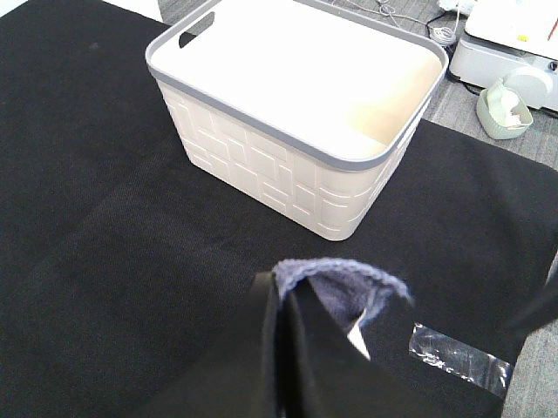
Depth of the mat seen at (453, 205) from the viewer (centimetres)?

Approximately 58.6 centimetres

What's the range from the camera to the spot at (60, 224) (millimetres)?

Approximately 562 millimetres

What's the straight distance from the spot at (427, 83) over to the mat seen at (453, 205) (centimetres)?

Approximately 17.3 centimetres

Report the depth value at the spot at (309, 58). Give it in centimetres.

Approximately 59.9 centimetres

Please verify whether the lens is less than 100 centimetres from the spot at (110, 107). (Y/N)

Y

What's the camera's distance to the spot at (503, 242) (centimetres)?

Approximately 55.4 centimetres

